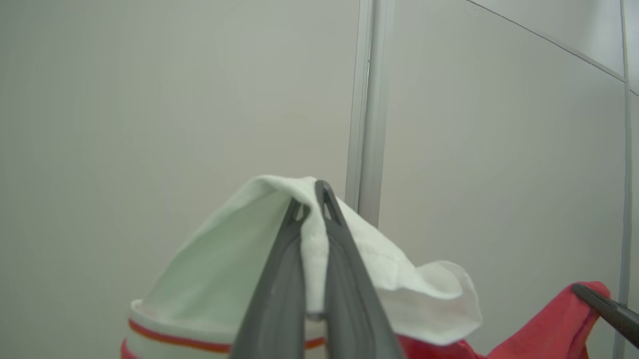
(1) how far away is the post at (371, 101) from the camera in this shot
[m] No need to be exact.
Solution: 0.43
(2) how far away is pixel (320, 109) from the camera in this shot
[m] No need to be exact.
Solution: 0.40
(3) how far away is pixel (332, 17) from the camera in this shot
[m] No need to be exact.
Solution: 0.40
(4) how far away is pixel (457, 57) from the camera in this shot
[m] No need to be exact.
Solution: 0.44
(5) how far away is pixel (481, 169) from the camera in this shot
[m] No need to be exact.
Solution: 0.48
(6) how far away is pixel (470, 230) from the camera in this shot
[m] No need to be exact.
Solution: 0.50
